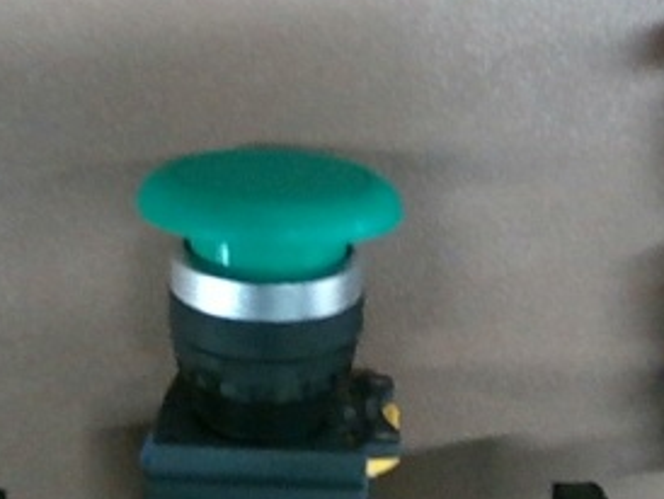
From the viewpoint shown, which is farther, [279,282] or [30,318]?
[30,318]

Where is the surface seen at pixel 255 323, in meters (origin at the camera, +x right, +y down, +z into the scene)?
(-0.011, 0.010, 0.133)

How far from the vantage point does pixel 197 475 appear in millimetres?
140

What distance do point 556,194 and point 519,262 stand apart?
0.013 meters

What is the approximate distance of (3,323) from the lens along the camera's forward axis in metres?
0.162

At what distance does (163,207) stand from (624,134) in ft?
0.250

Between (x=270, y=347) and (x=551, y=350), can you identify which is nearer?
(x=270, y=347)

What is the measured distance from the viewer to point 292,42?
0.493 ft

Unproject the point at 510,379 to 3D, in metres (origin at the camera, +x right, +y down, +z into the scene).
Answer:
(0.031, 0.022, 0.165)

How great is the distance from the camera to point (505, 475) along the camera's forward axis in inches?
6.67

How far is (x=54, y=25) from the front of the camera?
0.490ft

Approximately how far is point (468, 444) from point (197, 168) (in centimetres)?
6.9

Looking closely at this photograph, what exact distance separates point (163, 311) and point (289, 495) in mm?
40

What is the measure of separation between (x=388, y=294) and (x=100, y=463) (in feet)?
0.194

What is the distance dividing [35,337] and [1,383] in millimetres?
10

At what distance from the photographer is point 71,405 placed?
16.6 centimetres

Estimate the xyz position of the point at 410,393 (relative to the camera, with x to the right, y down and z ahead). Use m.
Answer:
(0.014, 0.025, 0.165)

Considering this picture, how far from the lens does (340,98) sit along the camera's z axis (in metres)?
0.153

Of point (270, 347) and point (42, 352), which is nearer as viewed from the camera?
point (270, 347)

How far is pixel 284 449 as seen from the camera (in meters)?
0.140

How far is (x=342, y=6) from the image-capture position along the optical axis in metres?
0.149
